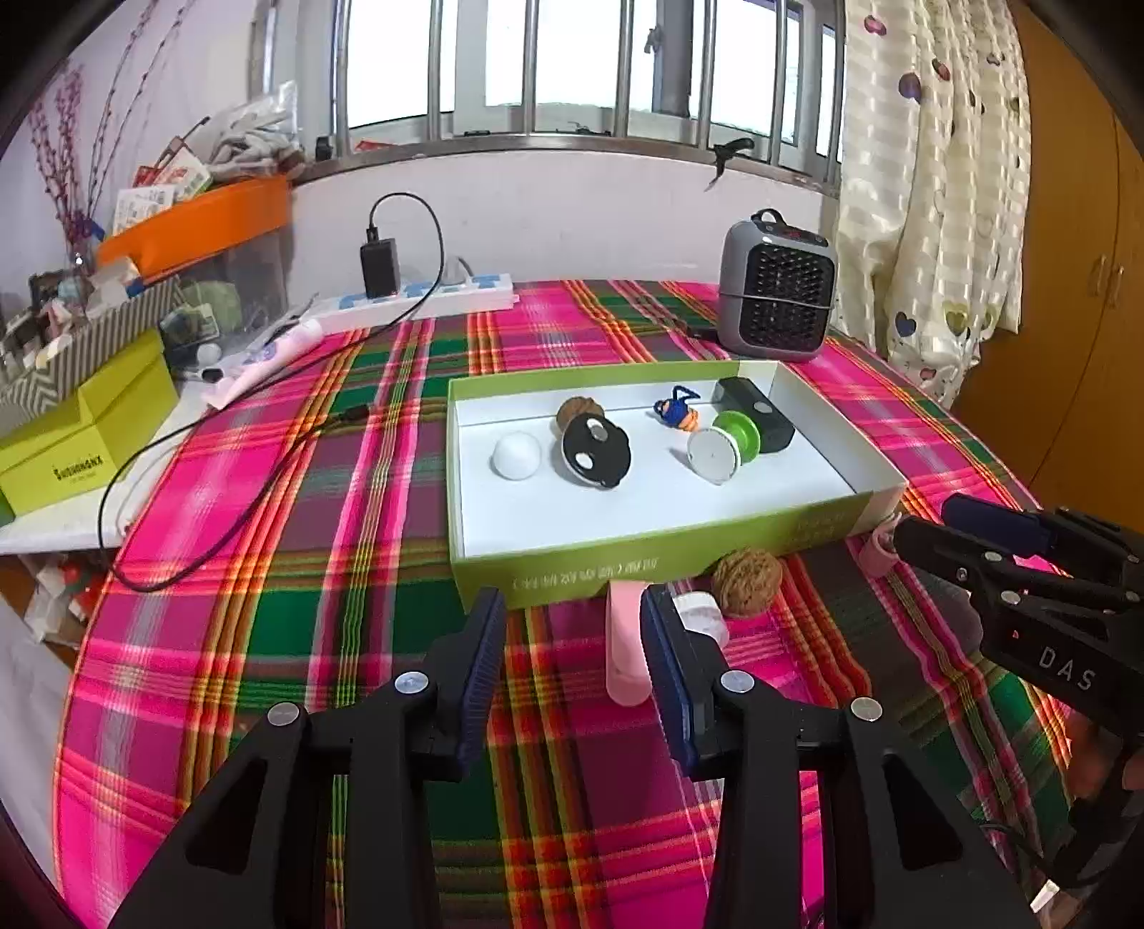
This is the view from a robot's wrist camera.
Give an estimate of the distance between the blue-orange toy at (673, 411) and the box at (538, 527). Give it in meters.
0.121
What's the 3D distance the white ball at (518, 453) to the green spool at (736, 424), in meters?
0.125
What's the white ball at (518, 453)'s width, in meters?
0.025
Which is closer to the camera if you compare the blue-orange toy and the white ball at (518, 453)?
white ball
